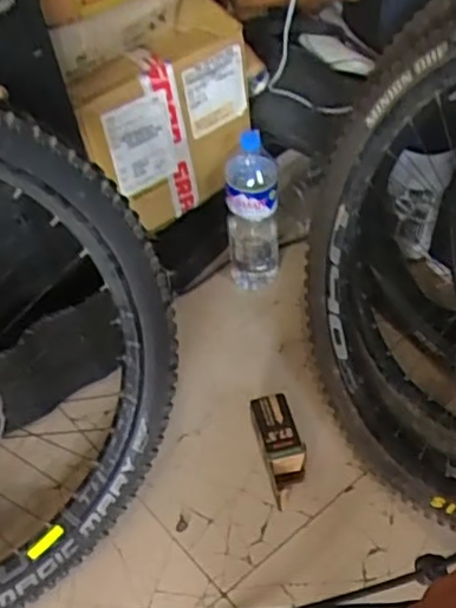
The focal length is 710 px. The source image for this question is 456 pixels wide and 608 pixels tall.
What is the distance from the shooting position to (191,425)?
117.0 centimetres

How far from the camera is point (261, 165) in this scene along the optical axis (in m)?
1.216

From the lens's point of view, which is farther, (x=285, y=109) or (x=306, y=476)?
(x=285, y=109)

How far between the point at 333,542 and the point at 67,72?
74.5 cm

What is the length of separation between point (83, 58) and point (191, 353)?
0.487 m

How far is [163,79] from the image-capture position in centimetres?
105.0

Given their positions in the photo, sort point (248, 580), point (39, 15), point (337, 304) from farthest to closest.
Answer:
point (337, 304) > point (248, 580) > point (39, 15)

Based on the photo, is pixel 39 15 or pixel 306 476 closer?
pixel 39 15

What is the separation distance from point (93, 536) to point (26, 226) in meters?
0.441

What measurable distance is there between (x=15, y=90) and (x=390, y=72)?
521 mm

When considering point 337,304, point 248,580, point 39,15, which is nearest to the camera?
point 39,15

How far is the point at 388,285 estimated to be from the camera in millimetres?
1212

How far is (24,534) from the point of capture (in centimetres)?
100.3

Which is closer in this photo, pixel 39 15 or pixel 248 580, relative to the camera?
pixel 39 15

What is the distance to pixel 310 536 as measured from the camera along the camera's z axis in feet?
3.375

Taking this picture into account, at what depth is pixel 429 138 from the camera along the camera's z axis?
4.132ft

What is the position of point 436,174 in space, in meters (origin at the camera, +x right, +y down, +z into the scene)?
(0.359, -0.219, 1.238)

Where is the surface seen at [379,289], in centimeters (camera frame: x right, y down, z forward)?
(26.0, -2.2, 121.1)

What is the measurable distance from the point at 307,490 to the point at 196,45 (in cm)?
69.6

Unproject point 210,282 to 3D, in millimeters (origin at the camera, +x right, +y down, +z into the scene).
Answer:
(-30, -36, 1366)

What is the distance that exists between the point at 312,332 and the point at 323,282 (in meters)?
0.092

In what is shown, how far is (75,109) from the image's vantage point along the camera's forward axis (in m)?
0.986

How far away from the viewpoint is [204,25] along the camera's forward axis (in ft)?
3.620
